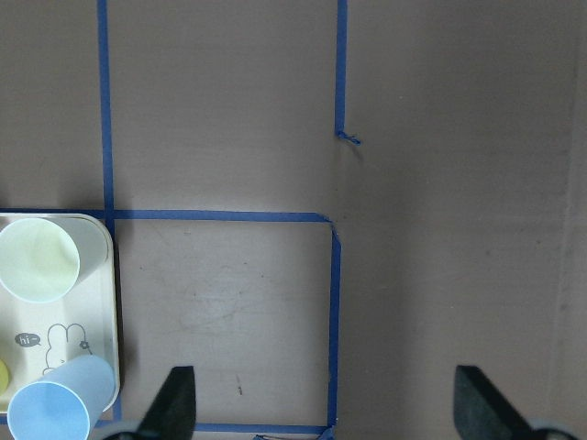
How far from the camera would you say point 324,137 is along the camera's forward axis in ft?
1.43

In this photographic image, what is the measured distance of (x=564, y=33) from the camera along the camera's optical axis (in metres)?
0.42

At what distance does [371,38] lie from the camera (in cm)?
42.3

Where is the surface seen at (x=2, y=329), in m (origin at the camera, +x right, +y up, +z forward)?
(-0.323, -0.119, 0.467)

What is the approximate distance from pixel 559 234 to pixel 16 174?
0.57 meters

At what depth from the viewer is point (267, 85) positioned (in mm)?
429

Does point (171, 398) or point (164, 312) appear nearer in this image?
point (171, 398)

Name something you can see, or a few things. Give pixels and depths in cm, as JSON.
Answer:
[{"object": "blue cup", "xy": [55, 413], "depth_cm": 43.6}, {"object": "pale green cup", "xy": [36, 260], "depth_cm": 44.0}]

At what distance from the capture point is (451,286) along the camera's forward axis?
45.2 cm

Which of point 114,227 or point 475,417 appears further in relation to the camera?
point 114,227

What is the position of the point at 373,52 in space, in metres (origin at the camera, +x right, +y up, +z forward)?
(0.078, 0.169, 0.424)

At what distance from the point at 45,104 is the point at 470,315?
495 millimetres

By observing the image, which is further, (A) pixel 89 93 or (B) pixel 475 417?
(A) pixel 89 93

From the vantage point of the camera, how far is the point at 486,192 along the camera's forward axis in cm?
43.9

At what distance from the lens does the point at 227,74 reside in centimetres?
42.9

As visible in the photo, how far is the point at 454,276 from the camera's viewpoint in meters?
0.45

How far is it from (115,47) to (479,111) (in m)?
0.37

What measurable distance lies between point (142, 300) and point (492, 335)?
379 mm
